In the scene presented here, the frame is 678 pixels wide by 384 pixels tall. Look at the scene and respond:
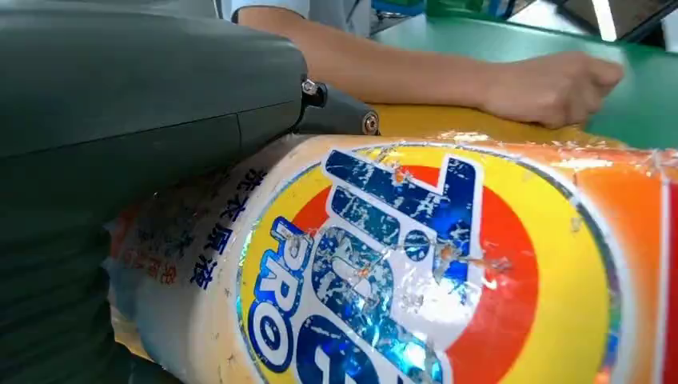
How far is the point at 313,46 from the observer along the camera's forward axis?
1.072 ft

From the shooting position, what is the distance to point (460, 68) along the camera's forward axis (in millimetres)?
330

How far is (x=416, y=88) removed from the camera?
0.334 metres

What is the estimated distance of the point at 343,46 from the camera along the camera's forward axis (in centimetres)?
32.8
